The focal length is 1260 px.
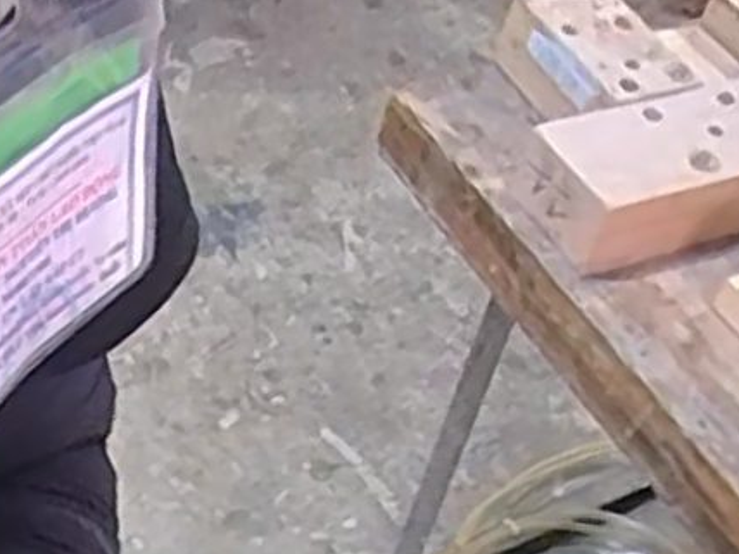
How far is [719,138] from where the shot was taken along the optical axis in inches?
33.05

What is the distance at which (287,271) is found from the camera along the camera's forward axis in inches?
72.14

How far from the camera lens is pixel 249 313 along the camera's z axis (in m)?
1.770

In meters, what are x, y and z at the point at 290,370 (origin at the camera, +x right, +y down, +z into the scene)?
(-0.109, 0.127, 1.723)

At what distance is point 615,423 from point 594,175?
15.0 cm

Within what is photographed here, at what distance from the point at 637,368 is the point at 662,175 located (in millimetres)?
122

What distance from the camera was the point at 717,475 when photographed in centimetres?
72.0

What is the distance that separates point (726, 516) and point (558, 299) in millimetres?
163

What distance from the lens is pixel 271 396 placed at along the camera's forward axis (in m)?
1.683

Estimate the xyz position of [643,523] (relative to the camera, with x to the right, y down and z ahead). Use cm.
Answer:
(32.9, 30.1, 159.1)

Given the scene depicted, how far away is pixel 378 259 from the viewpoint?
1905mm

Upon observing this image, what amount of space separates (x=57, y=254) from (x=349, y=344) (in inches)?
60.30

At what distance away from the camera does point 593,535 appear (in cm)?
151.7

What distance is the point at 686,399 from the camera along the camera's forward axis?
75.3 cm

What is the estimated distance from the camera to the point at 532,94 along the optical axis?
3.026 ft

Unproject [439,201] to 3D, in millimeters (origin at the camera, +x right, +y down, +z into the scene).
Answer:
(47, -53, 887)
